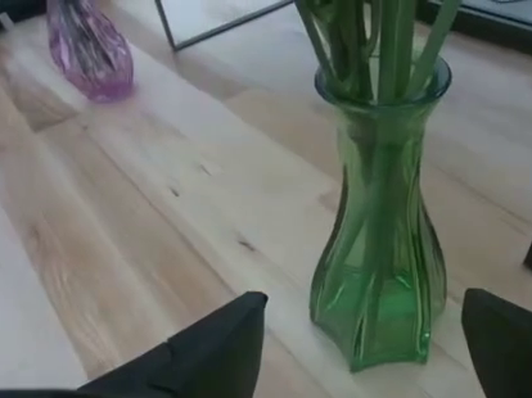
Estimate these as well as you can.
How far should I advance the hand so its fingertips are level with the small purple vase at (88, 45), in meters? about 0.272 meters
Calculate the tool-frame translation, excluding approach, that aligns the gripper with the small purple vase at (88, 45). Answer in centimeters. 20.4 centimeters left; 8.1 centimeters up
